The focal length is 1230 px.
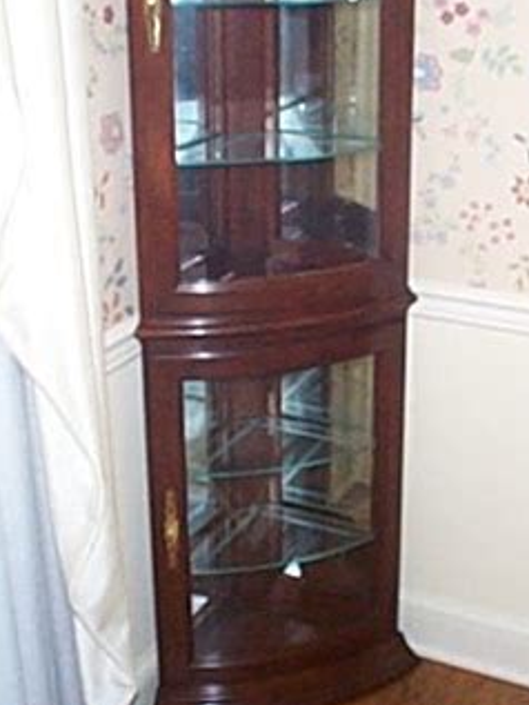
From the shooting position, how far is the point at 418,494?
249 centimetres

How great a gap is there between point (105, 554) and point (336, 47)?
0.95 m

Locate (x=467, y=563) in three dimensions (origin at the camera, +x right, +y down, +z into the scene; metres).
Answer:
(0.40, 0.42, 2.48)

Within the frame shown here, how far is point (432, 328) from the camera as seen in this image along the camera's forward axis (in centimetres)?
235

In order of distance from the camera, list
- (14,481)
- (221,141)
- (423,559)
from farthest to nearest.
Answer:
(423,559) → (221,141) → (14,481)

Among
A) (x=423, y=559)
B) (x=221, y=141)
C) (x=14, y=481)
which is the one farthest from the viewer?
(x=423, y=559)

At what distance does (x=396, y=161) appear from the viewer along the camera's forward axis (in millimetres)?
2159

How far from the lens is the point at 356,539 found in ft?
8.03

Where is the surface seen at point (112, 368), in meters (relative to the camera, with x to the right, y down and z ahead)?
(-0.25, 0.02, 2.07)

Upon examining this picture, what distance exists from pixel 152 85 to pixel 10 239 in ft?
1.61

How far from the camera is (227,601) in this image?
7.94 ft

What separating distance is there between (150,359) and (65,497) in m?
0.41

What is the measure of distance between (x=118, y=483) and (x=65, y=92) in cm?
79

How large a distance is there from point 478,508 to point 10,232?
4.04 feet

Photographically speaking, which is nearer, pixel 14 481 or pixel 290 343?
pixel 14 481

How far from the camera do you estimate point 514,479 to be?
7.79 feet

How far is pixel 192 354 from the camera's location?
6.86 ft

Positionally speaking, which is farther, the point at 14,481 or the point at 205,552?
the point at 205,552

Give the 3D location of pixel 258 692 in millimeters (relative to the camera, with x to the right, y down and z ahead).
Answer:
(-9, 629, 2363)

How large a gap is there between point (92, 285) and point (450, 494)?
100 cm

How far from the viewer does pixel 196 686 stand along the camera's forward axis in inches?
92.3

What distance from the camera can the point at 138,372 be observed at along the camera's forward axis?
2153 mm
